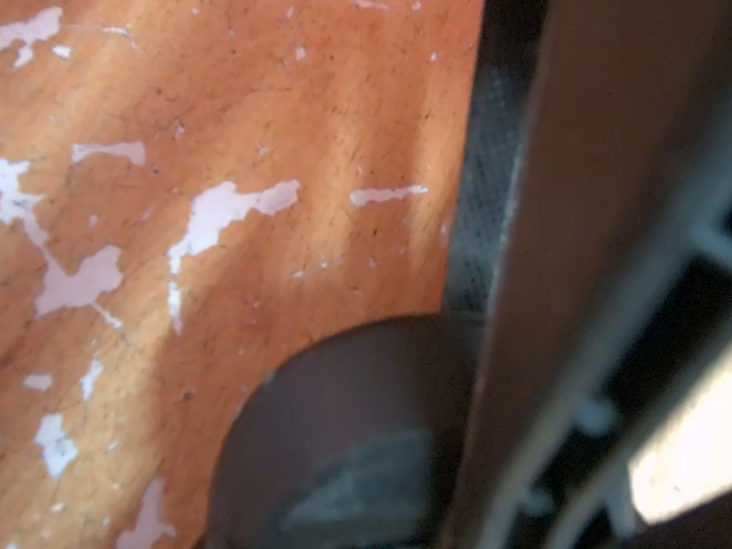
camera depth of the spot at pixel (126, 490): 0.104 meters.
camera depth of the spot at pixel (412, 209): 0.118 meters.
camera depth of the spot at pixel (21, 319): 0.106 meters.
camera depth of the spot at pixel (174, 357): 0.108 meters.
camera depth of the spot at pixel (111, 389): 0.106 meters.
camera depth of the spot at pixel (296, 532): 0.062 meters.
